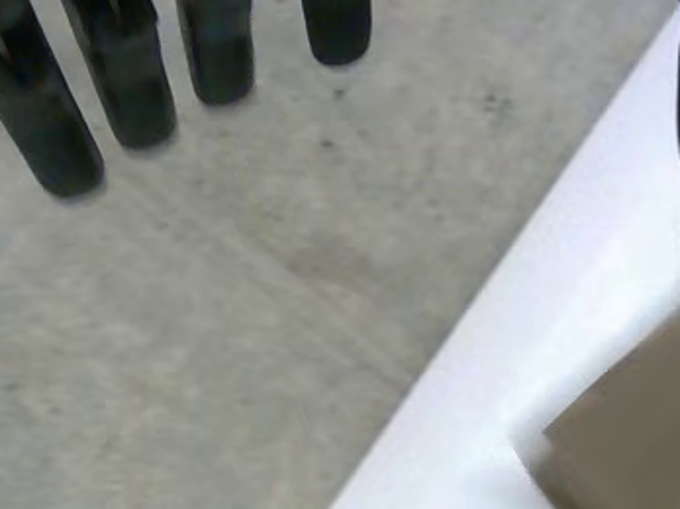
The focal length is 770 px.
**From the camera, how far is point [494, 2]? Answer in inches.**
24.2 inches

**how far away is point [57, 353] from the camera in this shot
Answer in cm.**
48.8 centimetres

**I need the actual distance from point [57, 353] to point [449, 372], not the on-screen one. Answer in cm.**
24.9 centimetres

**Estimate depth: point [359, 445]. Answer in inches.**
20.5 inches

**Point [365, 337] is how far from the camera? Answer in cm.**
53.7 centimetres

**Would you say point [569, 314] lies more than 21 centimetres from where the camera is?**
Yes

